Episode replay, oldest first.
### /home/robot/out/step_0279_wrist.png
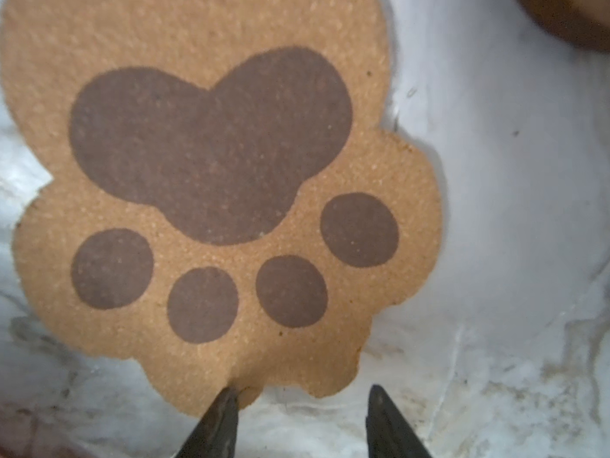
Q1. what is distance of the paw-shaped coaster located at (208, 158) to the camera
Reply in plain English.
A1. 2.9 inches, roughly.

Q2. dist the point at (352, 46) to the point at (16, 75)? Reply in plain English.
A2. approx 3.0 inches

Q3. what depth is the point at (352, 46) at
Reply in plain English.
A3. Around 2.8 inches.

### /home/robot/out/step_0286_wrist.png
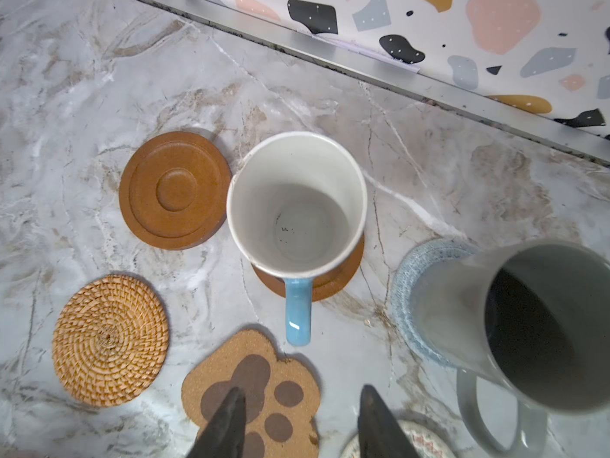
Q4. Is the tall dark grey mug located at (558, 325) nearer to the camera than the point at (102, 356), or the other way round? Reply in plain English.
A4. Closer: the tall dark grey mug located at (558, 325)

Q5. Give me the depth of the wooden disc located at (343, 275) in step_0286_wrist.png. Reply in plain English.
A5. Looks like 10.2 inches.

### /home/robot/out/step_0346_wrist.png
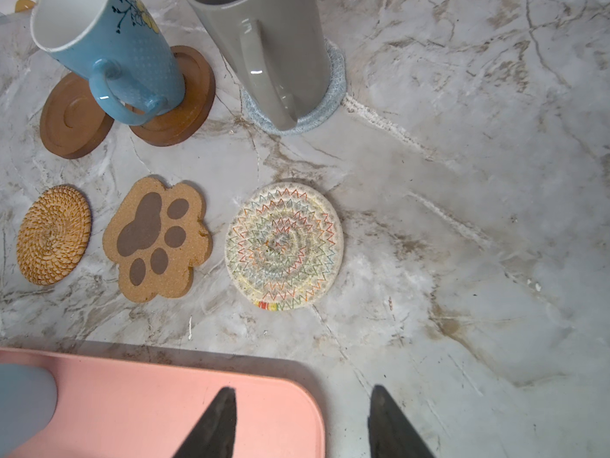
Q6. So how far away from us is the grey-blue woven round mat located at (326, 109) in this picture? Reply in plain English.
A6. About 10.5 inches.

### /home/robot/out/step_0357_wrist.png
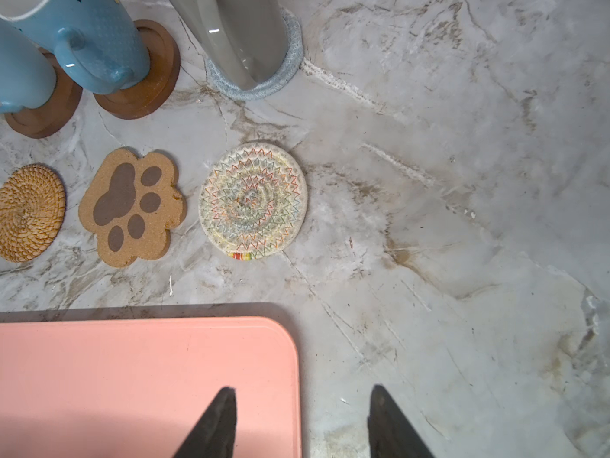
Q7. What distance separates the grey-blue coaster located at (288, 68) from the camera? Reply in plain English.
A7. It's 11.3 inches away.

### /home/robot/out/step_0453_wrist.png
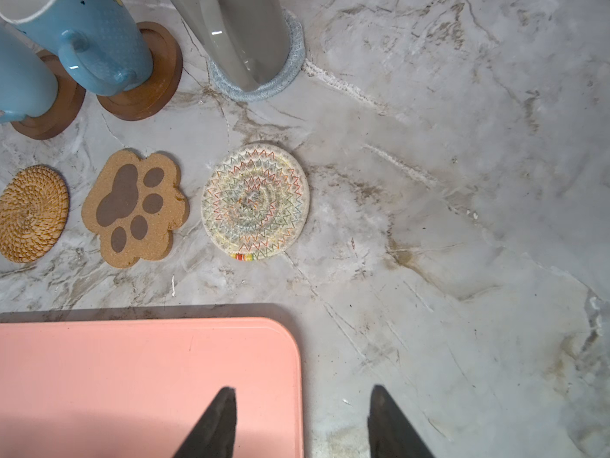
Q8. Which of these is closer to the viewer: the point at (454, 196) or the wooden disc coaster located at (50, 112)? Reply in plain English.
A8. Should be the point at (454, 196).

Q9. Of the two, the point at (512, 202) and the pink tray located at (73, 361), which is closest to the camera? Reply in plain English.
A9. That would be the point at (512, 202).

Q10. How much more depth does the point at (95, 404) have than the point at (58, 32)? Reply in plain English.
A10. The point at (95, 404) is farther by 1.5 inches.

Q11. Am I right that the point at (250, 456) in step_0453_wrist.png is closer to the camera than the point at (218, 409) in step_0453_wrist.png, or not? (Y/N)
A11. N

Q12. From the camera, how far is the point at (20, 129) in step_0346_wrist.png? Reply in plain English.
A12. It's 15.3 inches away.

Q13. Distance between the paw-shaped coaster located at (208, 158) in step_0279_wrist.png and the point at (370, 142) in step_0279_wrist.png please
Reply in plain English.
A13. Best guess: 1.6 inches.

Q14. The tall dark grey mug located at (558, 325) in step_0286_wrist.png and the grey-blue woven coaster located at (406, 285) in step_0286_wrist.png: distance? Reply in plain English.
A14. roughly 4.1 inches

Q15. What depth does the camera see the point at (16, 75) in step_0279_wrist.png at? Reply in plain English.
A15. Close to 2.6 inches.

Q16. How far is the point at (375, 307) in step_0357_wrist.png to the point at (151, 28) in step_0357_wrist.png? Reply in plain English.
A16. My estimate is 14.4 inches.

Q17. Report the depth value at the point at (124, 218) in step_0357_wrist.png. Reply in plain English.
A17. 11.7 inches, roughly.

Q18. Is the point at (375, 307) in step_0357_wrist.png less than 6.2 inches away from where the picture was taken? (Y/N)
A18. N

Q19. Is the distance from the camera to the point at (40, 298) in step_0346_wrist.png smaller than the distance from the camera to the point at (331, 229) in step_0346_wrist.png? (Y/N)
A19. N

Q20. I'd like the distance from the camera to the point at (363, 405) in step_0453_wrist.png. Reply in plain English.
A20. Looks like 8.9 inches.

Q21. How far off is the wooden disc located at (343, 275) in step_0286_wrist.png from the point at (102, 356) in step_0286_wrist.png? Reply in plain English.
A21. Around 8.9 inches, point to point.

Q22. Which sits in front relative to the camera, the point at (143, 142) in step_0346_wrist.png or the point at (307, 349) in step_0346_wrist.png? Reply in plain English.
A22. It looks like the point at (307, 349) in step_0346_wrist.png is nearer.

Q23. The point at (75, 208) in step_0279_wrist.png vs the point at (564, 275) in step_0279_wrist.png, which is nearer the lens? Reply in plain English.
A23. The point at (75, 208) in step_0279_wrist.png is in front.

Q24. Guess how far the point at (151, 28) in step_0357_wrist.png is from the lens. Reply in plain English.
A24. Approximately 13.0 inches.

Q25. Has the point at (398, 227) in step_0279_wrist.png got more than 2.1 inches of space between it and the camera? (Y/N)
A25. Y

